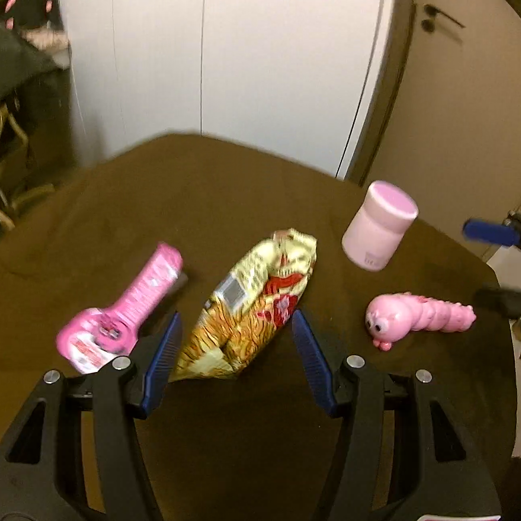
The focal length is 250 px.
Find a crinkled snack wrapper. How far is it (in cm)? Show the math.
Pixel: (257, 297)
Edges: (216, 287), (274, 334)
Size in pixels = sqrt((274 - 216)^2 + (334 - 287)^2) = 75 px
True size ≈ 4.3 cm
Distance = focal length * true size / size in pixels = 250 * 4.3 / 75 = 14.3 cm
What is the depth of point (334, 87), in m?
0.363
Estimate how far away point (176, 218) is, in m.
0.220
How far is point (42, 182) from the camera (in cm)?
104.7
